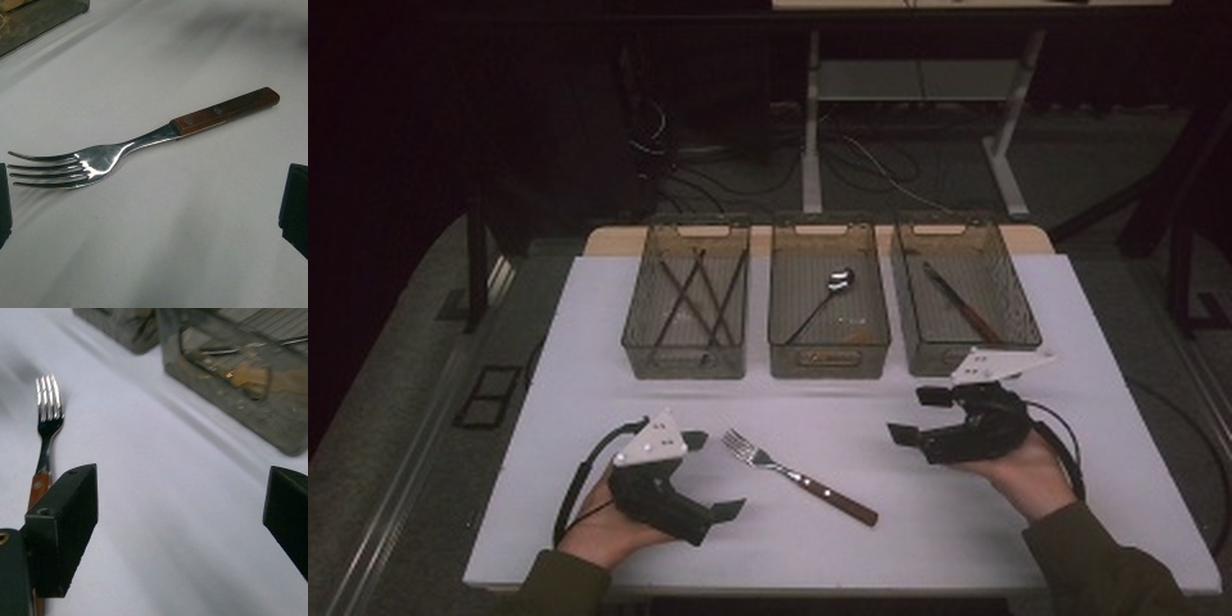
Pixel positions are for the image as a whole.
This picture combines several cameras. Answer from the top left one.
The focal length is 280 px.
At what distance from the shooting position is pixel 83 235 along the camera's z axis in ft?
0.439

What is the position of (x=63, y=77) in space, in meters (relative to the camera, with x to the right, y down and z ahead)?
(-0.069, -0.058, 0.205)

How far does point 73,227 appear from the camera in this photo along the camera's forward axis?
0.443ft

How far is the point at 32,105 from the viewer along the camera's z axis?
0.592 ft

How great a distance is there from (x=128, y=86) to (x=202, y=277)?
14.3cm

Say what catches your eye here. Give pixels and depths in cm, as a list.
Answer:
- fork [123,150]: 17.2 cm

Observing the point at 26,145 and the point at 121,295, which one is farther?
the point at 26,145

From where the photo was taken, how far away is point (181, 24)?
29.9 cm

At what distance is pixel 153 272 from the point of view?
0.131 meters

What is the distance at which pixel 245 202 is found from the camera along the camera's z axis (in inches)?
6.65

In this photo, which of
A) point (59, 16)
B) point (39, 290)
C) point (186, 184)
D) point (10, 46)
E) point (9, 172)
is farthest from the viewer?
point (59, 16)

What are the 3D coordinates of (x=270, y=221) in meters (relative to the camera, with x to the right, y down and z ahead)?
(0.064, 0.038, 0.164)

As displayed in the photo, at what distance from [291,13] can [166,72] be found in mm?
244

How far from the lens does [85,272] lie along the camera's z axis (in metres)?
0.123

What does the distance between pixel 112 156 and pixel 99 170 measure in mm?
13

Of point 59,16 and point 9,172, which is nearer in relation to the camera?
point 9,172

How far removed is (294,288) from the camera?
0.142 m

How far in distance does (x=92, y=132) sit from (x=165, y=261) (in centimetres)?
8.9
